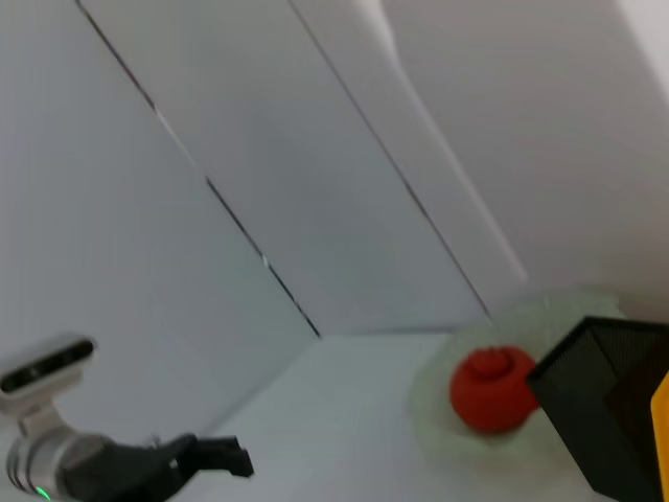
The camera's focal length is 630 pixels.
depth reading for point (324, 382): 35.5 inches
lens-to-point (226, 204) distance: 40.8 inches
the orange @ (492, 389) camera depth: 22.0 inches
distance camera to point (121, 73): 38.4 inches
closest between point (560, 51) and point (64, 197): point (560, 51)
